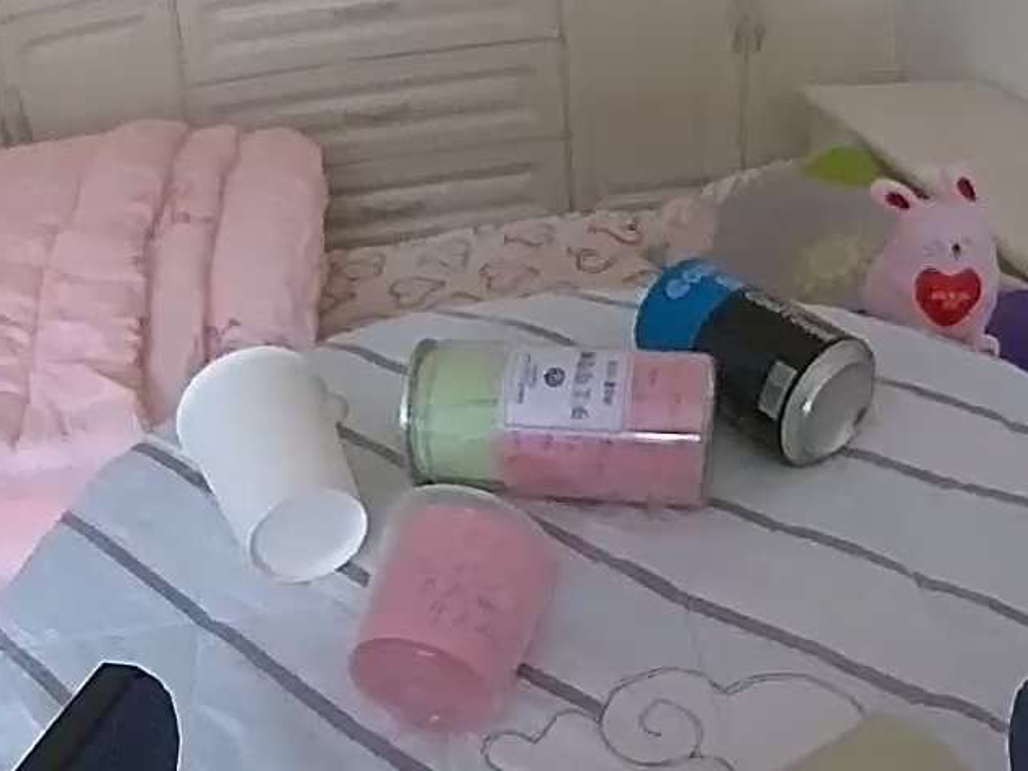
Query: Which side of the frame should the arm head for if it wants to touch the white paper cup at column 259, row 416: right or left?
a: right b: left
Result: b: left
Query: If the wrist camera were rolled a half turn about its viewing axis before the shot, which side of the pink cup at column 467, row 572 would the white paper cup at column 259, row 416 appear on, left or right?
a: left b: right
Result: b: right
